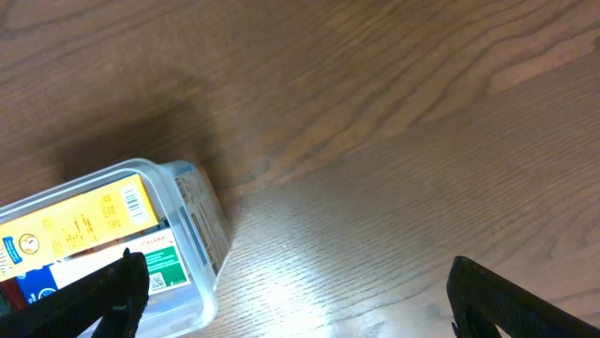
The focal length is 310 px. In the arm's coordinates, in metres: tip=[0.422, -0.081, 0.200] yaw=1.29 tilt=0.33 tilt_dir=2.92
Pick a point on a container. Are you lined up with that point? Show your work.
Container: pixel (180, 311)
Going straight down, the gripper lands at: (302, 182)
Offset right in the image ≈ -0.102 m
Offset up in the image ≈ -0.102 m
Image right, in the arm's axes = (cos(yaw), sin(yaw)) = (cos(1.29), sin(1.29)) = (0.277, 0.961)
Image up, in the arm's axes = (-sin(yaw), cos(yaw)) = (-0.961, 0.277)
Move = offset right * image right + offset up * image up = -0.102 * (0.277, 0.961) + (-0.102) * (-0.961, 0.277) = (0.070, -0.126) m
Target = tip + move = (0.422, -0.081) + (0.070, -0.126) = (0.492, -0.207) m
Distance to move = sqrt(0.070^2 + (-0.126)^2) = 0.144 m
Lined up (within 0.02 m)? 0.144 >= 0.02, so no
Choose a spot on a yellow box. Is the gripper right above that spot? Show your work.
Yellow box: pixel (107, 212)
Going straight down, the gripper lands at: (302, 182)
Offset right in the image ≈ -0.142 m
Offset up in the image ≈ -0.011 m
Image right, in the arm's axes = (cos(yaw), sin(yaw)) = (cos(1.29), sin(1.29)) = (0.277, 0.961)
Image up, in the arm's axes = (-sin(yaw), cos(yaw)) = (-0.961, 0.277)
Move = offset right * image right + offset up * image up = -0.142 * (0.277, 0.961) + (-0.011) * (-0.961, 0.277) = (-0.029, -0.140) m
Target = tip + move = (0.422, -0.081) + (-0.029, -0.140) = (0.393, -0.221) m
Distance to move = sqrt((-0.029)^2 + (-0.140)^2) = 0.143 m
Lined up (within 0.02 m)? 0.143 >= 0.02, so no
